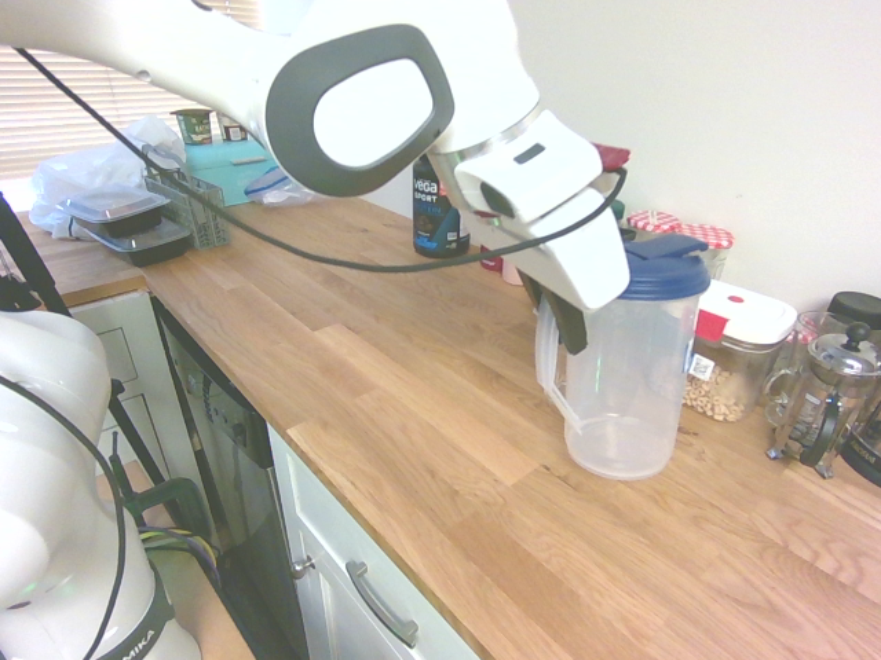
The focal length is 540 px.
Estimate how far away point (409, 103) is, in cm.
29.8
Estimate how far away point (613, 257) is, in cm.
34.4
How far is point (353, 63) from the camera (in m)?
0.279
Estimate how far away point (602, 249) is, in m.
0.340
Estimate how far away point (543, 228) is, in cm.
33.3
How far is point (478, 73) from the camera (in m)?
0.322
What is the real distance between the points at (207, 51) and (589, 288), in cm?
29.6
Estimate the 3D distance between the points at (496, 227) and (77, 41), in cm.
29.5
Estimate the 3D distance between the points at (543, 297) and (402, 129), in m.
0.198
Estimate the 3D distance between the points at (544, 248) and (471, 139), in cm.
8.4
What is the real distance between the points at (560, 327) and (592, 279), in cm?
11.8
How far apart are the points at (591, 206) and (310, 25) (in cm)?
19.2
